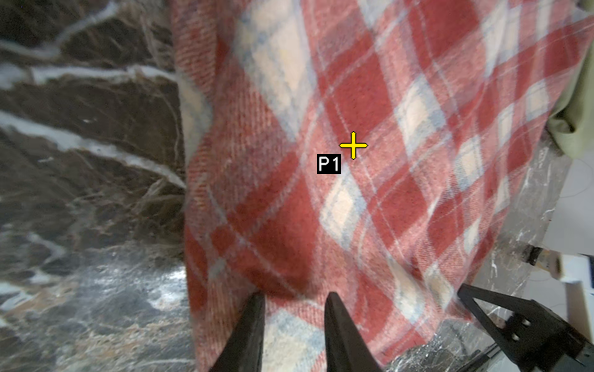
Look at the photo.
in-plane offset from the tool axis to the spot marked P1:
3.5 cm right / 5.4 cm up
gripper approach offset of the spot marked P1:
5.4 cm
